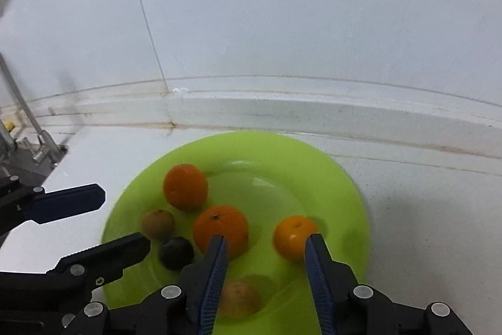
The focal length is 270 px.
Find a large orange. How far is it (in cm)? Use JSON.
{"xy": [186, 187], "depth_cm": 20.7}
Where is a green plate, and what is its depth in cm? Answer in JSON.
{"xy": [273, 177], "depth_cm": 23.9}
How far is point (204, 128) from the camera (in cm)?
32.2
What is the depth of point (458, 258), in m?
0.166
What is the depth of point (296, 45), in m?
0.236
